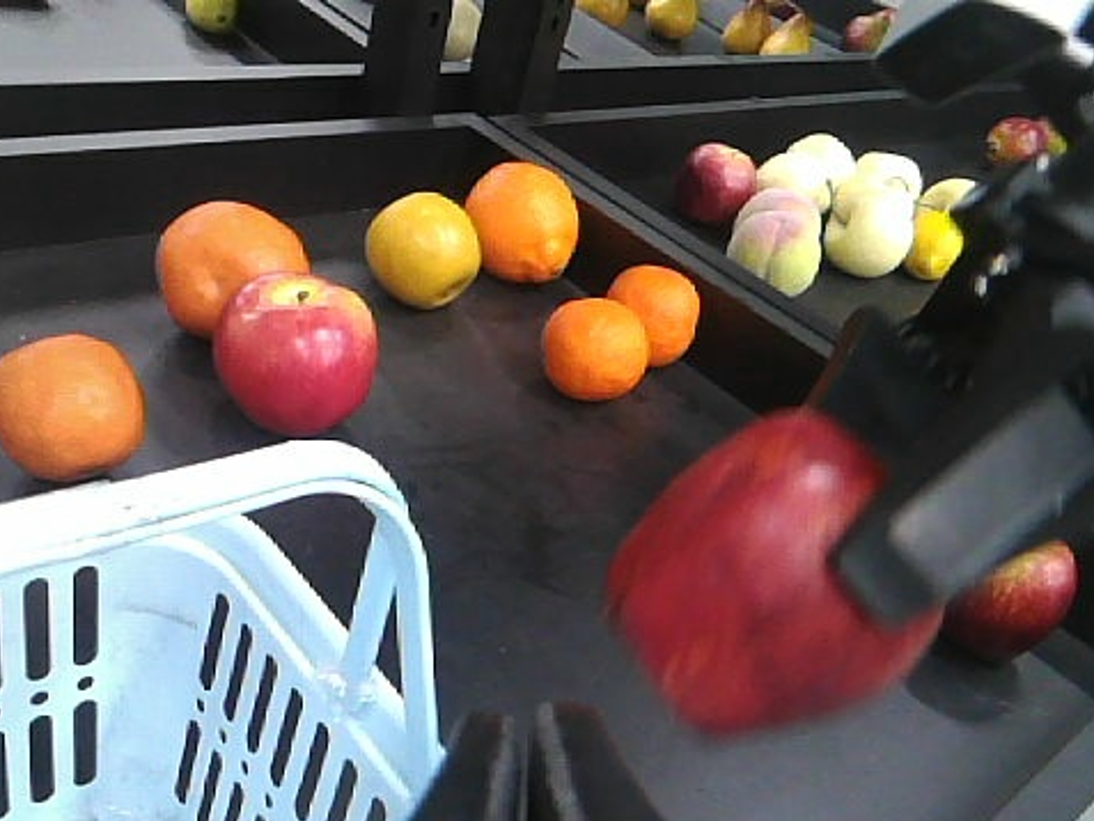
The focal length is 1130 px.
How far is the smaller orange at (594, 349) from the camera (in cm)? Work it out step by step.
Physical size ≈ 7.2 cm
Endpoints: (542, 349), (647, 349)
Size in the image = 647 - 542 = 105 px
Distance from the camera = focal length × physical size / size in the image = 1130 × 7.2 / 105 = 77.5 cm
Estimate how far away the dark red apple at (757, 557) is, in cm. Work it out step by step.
Physical size ≈ 7.8 cm
Endpoints: (694, 463), (852, 700)
Size in the image = √((852 - 694)² + (700 - 463)²) = 285 px
Distance from the camera = focal length × physical size / size in the image = 1130 × 7.8 / 285 = 30.9 cm
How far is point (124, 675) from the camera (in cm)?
41.8
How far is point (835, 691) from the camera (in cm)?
29.8
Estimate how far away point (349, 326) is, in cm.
64.8
